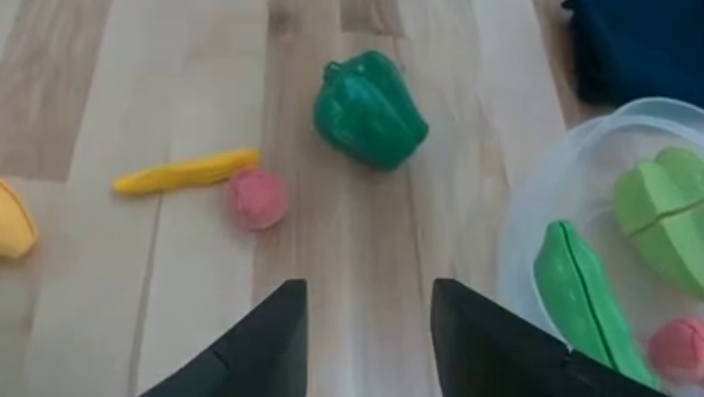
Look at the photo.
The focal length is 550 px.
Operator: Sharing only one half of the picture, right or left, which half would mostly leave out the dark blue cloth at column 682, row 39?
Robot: Left.
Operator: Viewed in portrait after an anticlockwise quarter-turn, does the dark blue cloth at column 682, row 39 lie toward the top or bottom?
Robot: Top.
